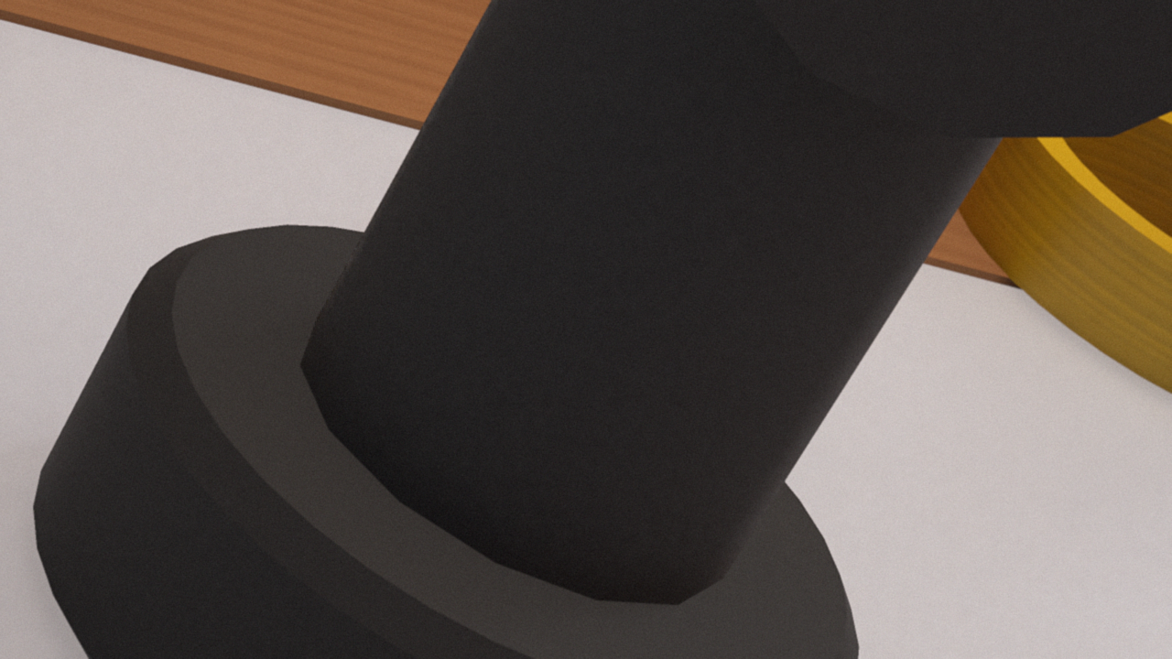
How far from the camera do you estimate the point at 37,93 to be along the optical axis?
499 millimetres

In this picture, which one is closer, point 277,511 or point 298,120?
point 277,511

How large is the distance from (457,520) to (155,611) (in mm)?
35

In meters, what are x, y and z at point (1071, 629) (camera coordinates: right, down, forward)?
(0.077, 0.048, 0.521)

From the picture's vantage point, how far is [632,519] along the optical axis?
0.37 m

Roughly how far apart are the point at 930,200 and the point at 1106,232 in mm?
272

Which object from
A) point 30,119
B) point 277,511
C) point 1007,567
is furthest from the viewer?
point 1007,567

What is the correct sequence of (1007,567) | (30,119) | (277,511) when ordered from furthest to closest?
(1007,567) → (30,119) → (277,511)

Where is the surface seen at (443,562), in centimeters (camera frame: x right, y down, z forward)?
(-1.6, 2.6, 36.5)

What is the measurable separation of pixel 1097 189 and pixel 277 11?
16.7cm

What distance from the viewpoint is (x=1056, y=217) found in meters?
0.63

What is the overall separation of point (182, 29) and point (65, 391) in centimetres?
12.7

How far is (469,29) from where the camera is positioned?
1.993 ft

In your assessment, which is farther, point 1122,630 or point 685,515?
point 1122,630

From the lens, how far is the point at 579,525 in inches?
14.54

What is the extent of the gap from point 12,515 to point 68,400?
0.106 ft

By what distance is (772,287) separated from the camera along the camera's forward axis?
35.7 centimetres

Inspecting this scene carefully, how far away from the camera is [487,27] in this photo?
36.8 cm

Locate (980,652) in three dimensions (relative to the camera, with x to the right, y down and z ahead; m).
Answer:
(0.060, 0.049, 0.498)

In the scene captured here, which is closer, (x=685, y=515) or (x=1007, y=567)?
(x=685, y=515)

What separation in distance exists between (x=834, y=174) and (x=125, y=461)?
87mm

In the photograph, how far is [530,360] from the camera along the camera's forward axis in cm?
36.2

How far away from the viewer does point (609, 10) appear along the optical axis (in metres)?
0.35
